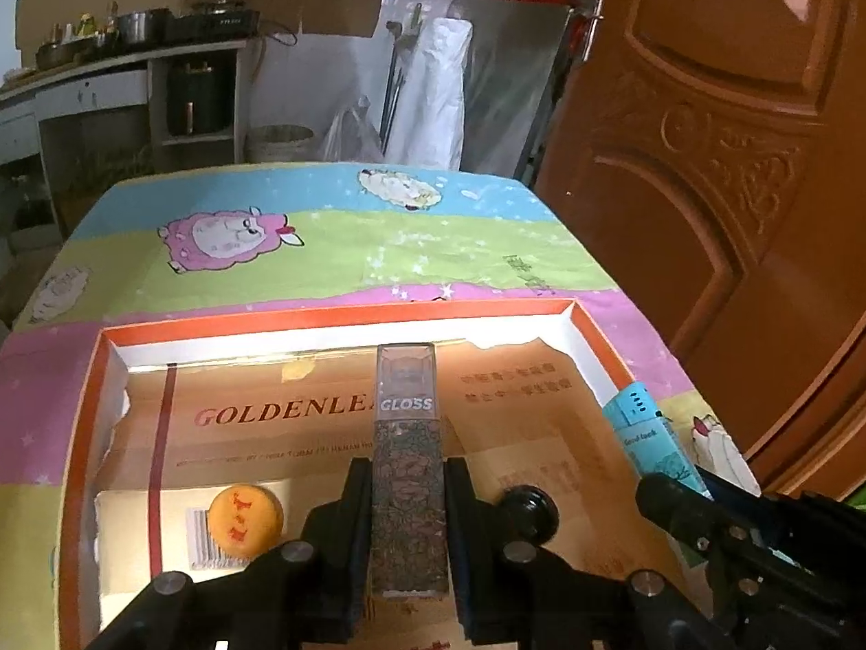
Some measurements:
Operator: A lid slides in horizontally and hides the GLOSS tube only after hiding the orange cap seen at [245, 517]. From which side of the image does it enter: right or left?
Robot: left
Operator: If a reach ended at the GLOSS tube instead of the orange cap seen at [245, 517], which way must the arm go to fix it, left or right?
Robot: left
